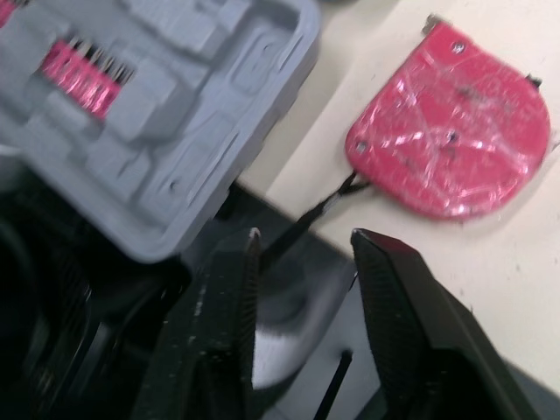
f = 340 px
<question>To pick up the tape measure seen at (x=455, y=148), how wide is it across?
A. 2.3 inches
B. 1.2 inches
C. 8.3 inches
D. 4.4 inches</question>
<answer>A</answer>
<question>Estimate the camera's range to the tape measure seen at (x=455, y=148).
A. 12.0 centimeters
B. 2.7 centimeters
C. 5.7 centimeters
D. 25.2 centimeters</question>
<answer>A</answer>
